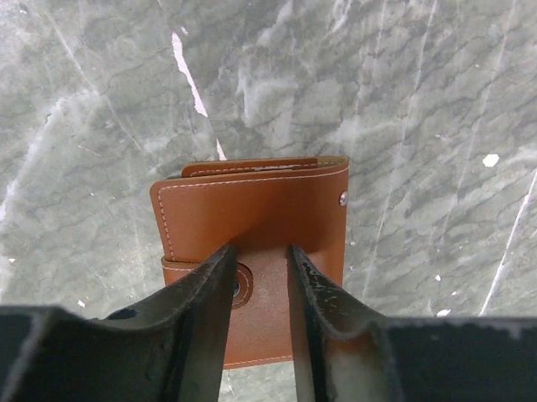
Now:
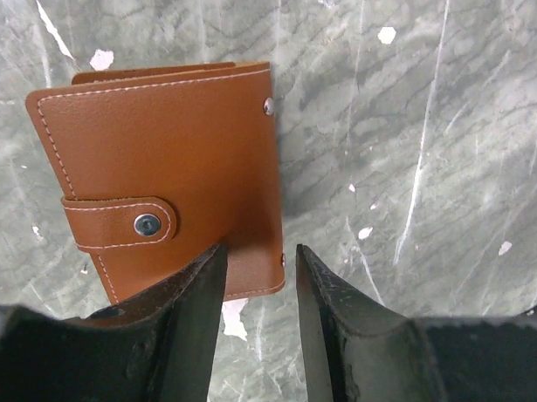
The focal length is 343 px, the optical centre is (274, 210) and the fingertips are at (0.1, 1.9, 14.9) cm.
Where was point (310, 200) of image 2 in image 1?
[400, 286]
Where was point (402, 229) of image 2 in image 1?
[478, 312]
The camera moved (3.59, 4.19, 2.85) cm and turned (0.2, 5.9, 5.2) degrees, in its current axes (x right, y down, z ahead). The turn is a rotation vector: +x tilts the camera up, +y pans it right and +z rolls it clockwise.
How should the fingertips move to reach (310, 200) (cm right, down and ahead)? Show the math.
In image 1: (400, 286)
Lens distortion: small
Without the rotation = (400, 286) rotated by (-0.2, -5.9, -5.2) degrees = (367, 275)
Shift in y = 275 - 200 = 75 px
Pixels from centre = 275 - 210 = 65 px
Depth = (focal length * move down - pixels from centre * move ahead) / shift = (343 * 4.19 - 65 * 2.85) / 75 = (1437.17 - 185.25) / 75 = 1251.92 / 75 = 16.7 cm
Right of the camera = (x - centre x) * depth / focal length = (310 - 274) * 16.7 / 343 = 1.8 cm
Down from the camera = (y - centre y) * depth / focal length = (200 - 210) * 16.7 / 343 = -0.5 cm
From the fingertips = (right, down, depth) - fingertips = (1.8, -0.5, 16.7) - (0.1, 1.9, 14.9) = (1.7, -2.4, 1.8) cm
Between the fingers? no
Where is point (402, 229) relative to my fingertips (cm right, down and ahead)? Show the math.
In image 1: (478, 312)
Lens distortion: small
Without the rotation = (478, 312) rotated by (-0.2, -5.9, -5.2) degrees = (441, 291)
Shift in y = 291 - 229 = 62 px
Pixels from centre = 291 - 210 = 81 px
Depth = (focal length * move down - pixels from centre * move ahead) / shift = (343 * 4.19 - 81 * 2.85) / 62 = (1437.17 - 230.85) / 62 = 1206.32 / 62 = 19.5 cm
Right of the camera = (x - centre x) * depth / focal length = (402 - 274) * 19.5 / 343 = 7.3 cm
Down from the camera = (y - centre y) * depth / focal length = (229 - 210) * 19.5 / 343 = 1.1 cm
From the fingertips = (right, down, depth) - fingertips = (7.3, 1.1, 19.5) - (0.1, 1.9, 14.9) = (7.2, -0.8, 4.6) cm
Between the fingers? no
